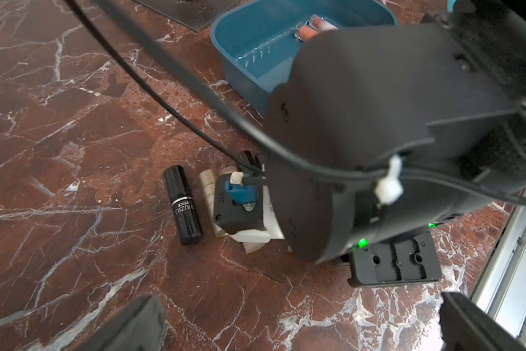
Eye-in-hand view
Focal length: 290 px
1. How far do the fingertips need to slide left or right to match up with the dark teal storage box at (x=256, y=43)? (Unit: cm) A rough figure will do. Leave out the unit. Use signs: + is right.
-6
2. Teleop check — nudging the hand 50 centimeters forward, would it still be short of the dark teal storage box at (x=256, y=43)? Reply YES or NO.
NO
